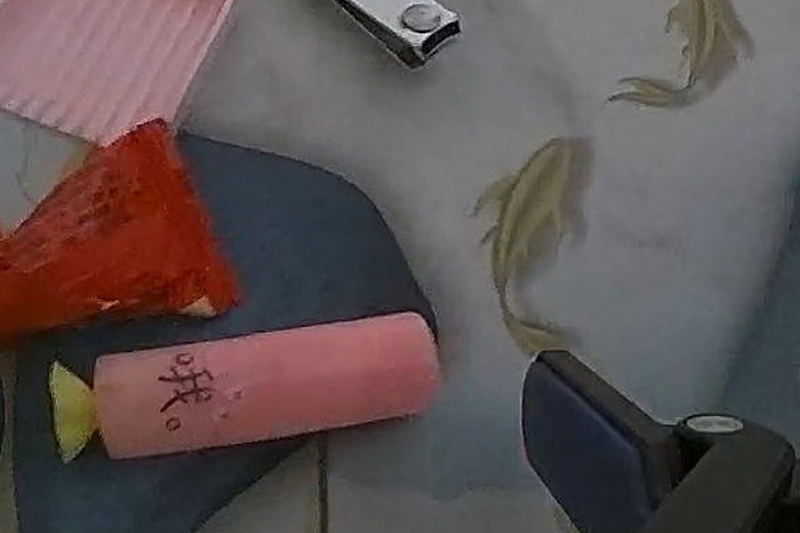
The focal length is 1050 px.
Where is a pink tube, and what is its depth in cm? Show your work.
Position in the image: (287, 383)
Opposite edges: (96, 411), (438, 361)
Apparent span = √((438 - 96)² + (411 - 361)²) = 346 px
True span ≈ 5.4 cm
Distance = focal length · true span / apparent span = 1050 · 5.4 / 346 = 16.4 cm
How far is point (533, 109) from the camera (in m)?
0.205
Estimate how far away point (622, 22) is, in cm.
22.0
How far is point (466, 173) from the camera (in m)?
0.195
